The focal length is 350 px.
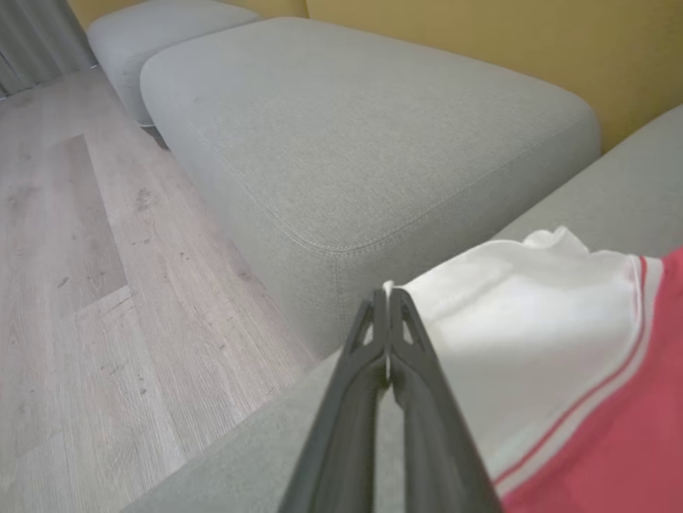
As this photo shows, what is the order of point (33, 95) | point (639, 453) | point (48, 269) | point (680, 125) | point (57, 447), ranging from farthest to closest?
point (33, 95)
point (48, 269)
point (57, 447)
point (680, 125)
point (639, 453)

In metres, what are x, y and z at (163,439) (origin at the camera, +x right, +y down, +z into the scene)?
(-0.304, 0.316, 0.614)

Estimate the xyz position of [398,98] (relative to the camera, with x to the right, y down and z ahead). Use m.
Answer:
(0.089, -0.247, 0.544)

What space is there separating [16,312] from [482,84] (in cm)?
117.7

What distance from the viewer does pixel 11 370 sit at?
0.792m

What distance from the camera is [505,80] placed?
0.572 metres

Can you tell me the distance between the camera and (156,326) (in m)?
0.801

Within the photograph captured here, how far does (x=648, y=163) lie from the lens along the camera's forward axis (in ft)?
1.117

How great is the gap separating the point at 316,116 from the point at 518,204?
0.326 meters

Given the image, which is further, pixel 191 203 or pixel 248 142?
pixel 191 203

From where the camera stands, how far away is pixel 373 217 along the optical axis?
39.7cm

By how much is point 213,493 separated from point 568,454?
0.212m

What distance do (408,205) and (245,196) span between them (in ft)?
0.777

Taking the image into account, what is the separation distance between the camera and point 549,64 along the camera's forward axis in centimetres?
59.0

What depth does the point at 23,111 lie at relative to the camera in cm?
212.9

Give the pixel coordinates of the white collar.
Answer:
(528, 314)

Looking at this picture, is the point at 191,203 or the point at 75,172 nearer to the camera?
the point at 191,203

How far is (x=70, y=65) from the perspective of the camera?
2.570 metres
